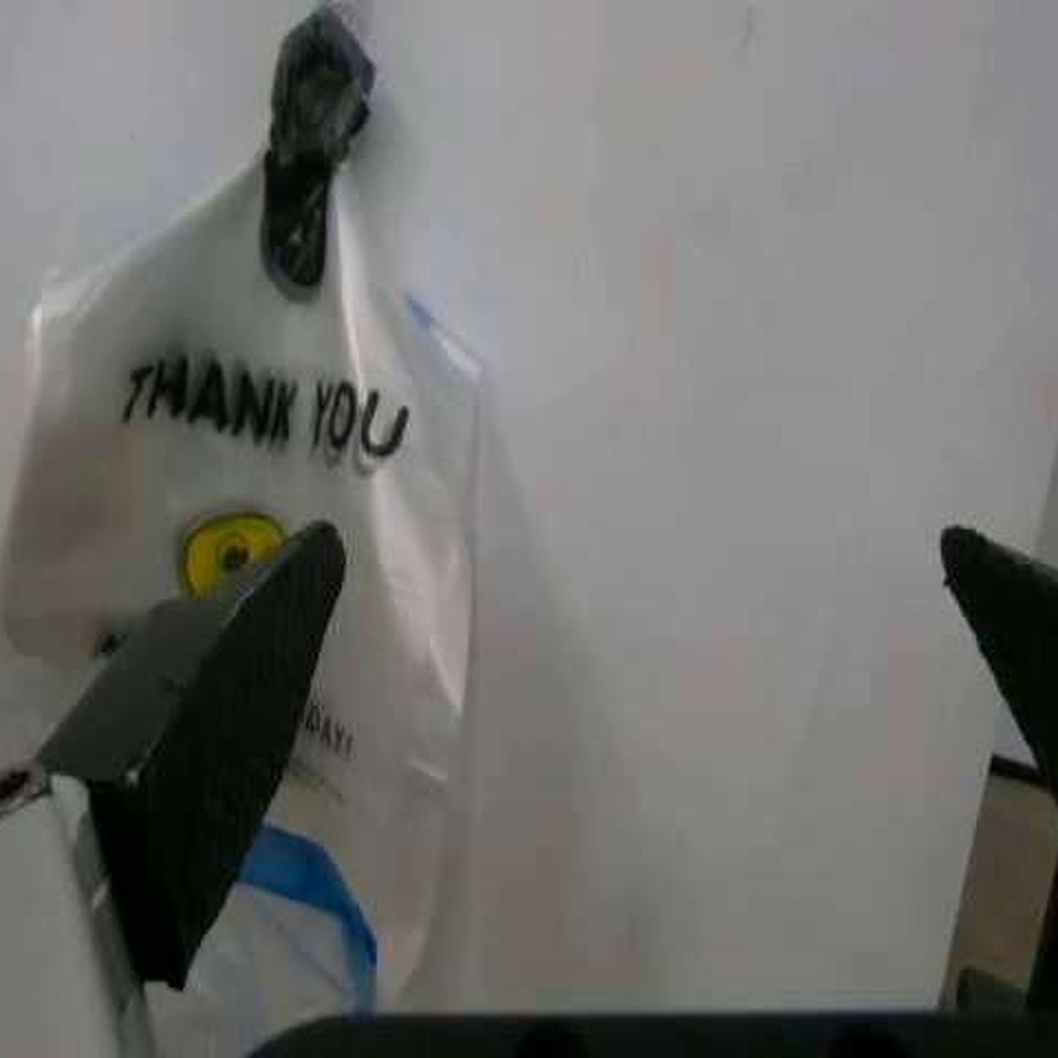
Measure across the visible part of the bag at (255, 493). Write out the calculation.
Physical span ≈ 25.7 cm
Endpoints: (20, 474), (468, 511)
Span in pixels = √((468 − 20)² + (511 − 474)²) = 450 px
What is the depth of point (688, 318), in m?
0.465
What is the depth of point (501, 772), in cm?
48.1
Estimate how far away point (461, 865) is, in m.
0.484
